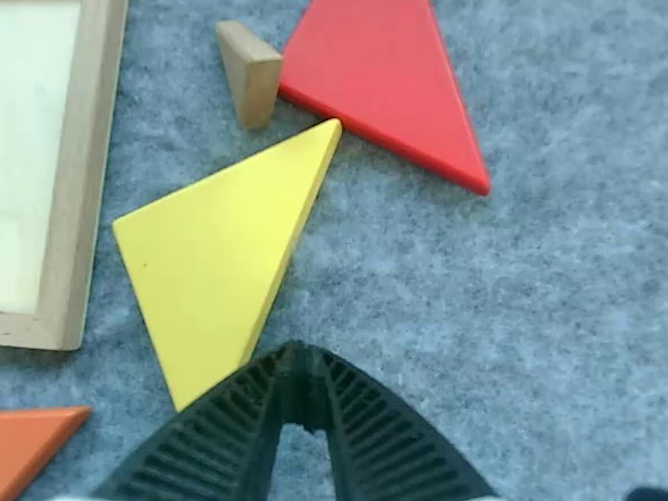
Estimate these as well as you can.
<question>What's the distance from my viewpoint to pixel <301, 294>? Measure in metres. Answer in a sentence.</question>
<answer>Along the camera's viewing axis, pixel <301, 294> is 0.137 m out.</answer>
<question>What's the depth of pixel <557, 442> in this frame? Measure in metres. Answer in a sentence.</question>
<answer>From the viewpoint of this photo, pixel <557, 442> is 0.125 m away.</answer>
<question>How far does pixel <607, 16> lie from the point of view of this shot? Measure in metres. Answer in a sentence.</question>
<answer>From where the picture was taken, pixel <607, 16> is about 0.140 m away.</answer>
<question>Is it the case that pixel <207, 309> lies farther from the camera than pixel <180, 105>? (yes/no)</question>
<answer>No.</answer>
